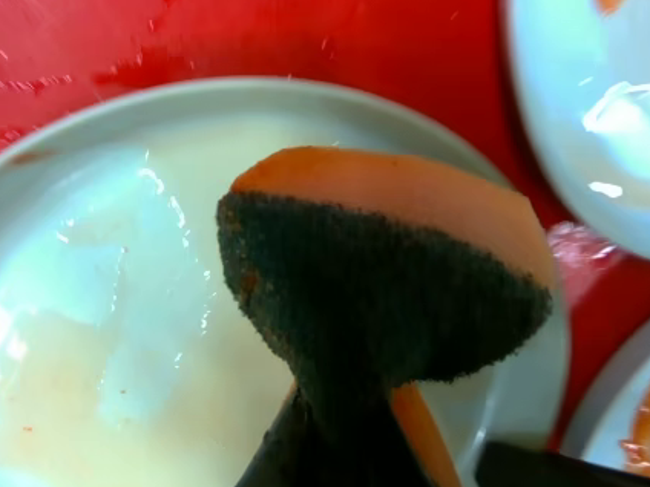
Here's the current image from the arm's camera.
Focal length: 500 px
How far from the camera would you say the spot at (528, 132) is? roughly 14.1 cm
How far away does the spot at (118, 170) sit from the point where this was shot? roughly 12.3 cm
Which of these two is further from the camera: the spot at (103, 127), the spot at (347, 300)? the spot at (103, 127)
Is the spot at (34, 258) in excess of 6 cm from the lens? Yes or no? yes
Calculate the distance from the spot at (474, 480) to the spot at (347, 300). roughly 13.6 cm
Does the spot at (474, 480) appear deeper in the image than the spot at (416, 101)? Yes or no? yes
